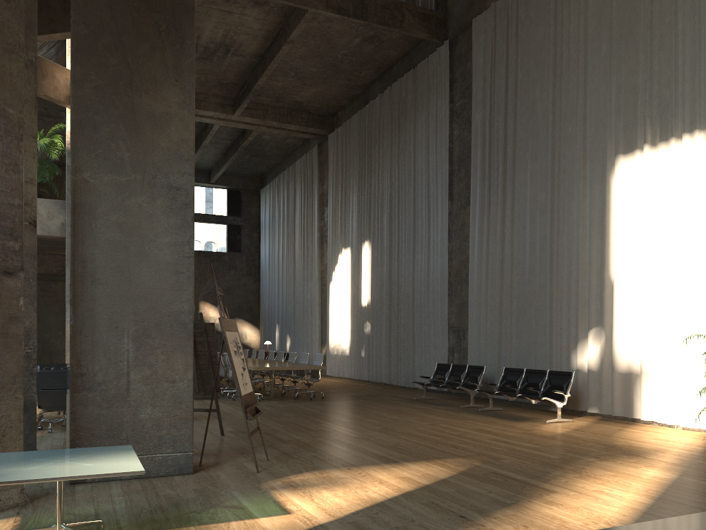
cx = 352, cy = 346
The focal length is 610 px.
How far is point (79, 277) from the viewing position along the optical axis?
5.47 meters

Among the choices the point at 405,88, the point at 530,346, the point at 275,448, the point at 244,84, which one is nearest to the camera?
the point at 275,448

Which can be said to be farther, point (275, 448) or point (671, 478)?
point (275, 448)

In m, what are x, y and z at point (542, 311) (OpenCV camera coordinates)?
(3.70, -0.69, 11.80)

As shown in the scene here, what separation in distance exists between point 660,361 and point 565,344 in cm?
205

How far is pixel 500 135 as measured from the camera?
42.3 feet

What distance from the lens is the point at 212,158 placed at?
26878 mm

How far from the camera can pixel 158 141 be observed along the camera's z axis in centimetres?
573

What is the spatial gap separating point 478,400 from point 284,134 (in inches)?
530

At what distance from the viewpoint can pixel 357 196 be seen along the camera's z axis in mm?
19379

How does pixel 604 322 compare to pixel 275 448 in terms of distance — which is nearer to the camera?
pixel 275 448

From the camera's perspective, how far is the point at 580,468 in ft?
20.7

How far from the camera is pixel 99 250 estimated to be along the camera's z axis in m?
5.53

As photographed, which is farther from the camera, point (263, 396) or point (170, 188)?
point (263, 396)

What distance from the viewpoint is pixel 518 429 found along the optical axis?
9107 mm

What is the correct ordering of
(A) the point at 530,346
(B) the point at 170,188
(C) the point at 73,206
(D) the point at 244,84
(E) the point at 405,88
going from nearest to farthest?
1. (C) the point at 73,206
2. (B) the point at 170,188
3. (A) the point at 530,346
4. (E) the point at 405,88
5. (D) the point at 244,84

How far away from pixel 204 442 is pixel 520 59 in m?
10.4

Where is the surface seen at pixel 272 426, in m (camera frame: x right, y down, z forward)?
(-1.22, 1.21, 9.21)

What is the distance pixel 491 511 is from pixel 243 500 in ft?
6.50

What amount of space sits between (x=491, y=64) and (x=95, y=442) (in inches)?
461

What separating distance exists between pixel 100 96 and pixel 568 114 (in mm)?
8704

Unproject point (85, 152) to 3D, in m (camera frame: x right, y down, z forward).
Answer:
(-2.41, -1.75, 5.47)

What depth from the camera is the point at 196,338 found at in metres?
7.97
